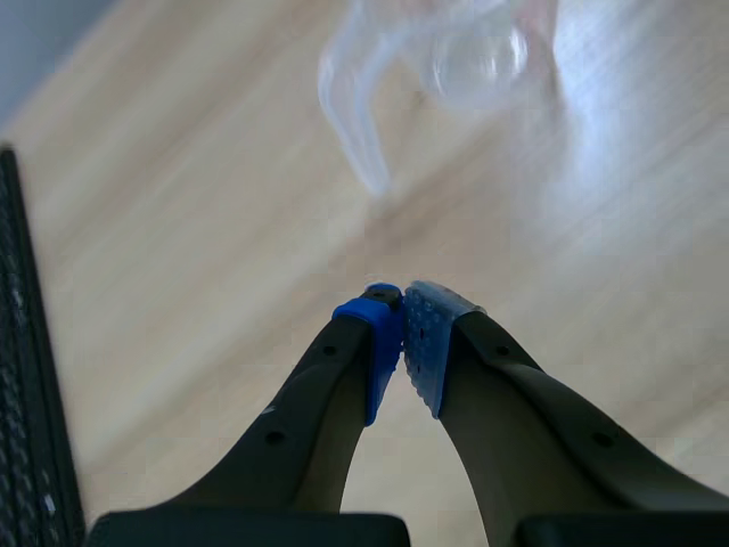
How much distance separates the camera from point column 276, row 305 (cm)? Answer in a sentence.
The depth at point column 276, row 305 is 26 cm.
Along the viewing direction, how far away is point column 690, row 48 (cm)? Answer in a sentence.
The camera sees point column 690, row 48 at a depth of 20 cm.
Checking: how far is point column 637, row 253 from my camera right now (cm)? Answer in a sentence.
In this image, the depth of point column 637, row 253 is roughly 19 cm.
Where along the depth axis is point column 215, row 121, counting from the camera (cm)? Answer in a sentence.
The distance from the camera to point column 215, row 121 is 32 cm.
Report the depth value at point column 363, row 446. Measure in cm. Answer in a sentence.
From the viewpoint of this photo, point column 363, row 446 is 22 cm away.
